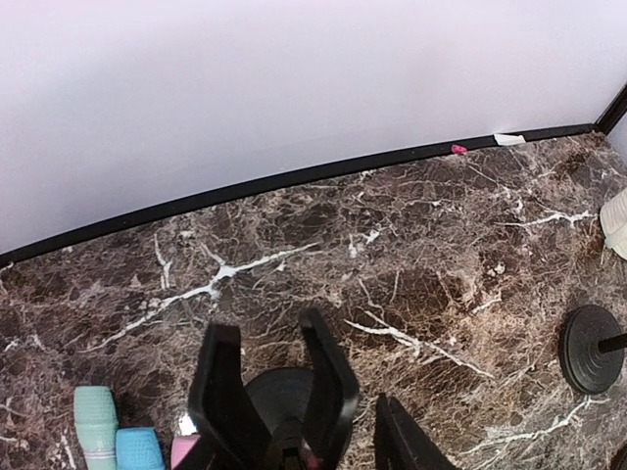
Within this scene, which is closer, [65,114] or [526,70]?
[65,114]

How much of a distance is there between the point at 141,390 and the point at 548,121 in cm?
72.2

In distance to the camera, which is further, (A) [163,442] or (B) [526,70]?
(B) [526,70]

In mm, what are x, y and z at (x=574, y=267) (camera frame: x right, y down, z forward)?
(357, 42, 345)

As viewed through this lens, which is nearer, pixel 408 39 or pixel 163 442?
pixel 163 442

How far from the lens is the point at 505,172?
0.413m

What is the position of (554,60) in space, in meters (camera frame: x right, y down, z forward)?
(0.355, -0.251, 0.342)

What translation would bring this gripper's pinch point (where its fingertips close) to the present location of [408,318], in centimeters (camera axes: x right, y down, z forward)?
(10.1, 2.9, 22.9)

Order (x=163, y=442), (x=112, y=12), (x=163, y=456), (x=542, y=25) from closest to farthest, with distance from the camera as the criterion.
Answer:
(x=112, y=12), (x=163, y=456), (x=163, y=442), (x=542, y=25)

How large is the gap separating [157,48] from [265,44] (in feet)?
0.307

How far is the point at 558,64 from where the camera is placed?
1.147 ft

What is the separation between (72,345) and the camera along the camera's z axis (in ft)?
0.980

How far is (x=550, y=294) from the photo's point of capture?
1.082 ft

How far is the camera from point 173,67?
250 millimetres

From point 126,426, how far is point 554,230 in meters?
0.563

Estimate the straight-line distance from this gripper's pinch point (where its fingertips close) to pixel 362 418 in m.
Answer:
0.222

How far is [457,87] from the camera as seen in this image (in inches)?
14.23

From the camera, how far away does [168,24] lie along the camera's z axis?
0.214 meters

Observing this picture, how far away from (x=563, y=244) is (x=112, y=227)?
1.950ft

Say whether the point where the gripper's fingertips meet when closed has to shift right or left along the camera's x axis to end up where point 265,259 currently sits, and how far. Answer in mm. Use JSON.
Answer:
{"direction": "left", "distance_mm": 44}

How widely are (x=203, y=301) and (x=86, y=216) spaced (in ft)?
0.671

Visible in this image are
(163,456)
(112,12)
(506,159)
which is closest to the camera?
(112,12)

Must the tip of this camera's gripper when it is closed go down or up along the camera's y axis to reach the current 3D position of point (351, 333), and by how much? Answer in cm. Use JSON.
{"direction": "down", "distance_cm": 4.0}

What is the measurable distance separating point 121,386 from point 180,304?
0.359 feet

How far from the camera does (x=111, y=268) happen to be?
1.123ft

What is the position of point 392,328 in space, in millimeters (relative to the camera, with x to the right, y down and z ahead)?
(86, 91, 317)

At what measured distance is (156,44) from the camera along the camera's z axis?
22.5 centimetres
